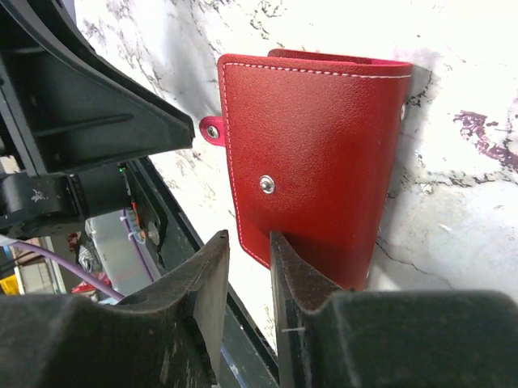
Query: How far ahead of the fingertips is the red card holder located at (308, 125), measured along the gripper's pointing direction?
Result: 15 mm
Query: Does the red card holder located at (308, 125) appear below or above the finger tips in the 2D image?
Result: Above
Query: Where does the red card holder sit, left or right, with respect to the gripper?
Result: Right
